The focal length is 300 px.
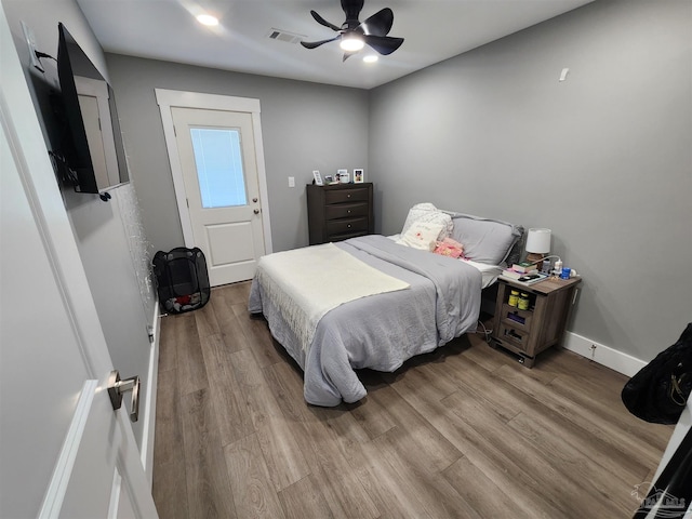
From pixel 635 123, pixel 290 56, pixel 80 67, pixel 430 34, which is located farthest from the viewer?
pixel 290 56

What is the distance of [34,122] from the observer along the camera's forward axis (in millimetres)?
572

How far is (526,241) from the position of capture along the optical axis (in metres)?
2.61

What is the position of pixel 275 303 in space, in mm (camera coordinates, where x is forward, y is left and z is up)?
(2389, 566, -350)

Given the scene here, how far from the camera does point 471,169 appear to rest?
299cm

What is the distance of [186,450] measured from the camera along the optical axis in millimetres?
1598

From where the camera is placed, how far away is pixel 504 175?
107 inches

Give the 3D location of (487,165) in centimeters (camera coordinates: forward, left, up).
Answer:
(285, -134, 89)

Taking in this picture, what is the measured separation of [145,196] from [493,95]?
11.8 ft

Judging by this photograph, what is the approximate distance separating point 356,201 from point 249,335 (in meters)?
2.23

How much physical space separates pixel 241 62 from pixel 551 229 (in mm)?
3309

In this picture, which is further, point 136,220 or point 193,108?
point 193,108

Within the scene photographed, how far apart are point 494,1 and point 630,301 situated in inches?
88.2

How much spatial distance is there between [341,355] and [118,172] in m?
1.50

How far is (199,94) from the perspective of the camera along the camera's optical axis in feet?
10.4

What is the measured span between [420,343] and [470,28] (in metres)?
2.49

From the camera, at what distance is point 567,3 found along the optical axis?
202 centimetres

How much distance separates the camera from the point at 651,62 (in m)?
1.81

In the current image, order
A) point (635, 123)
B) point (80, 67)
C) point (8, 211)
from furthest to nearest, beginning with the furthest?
1. point (635, 123)
2. point (80, 67)
3. point (8, 211)

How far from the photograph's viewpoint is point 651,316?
1.99 m

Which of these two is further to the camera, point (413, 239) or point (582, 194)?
point (413, 239)

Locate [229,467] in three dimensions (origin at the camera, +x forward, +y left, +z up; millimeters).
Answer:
(1506, 585, -1048)

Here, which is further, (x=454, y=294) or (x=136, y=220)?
(x=136, y=220)
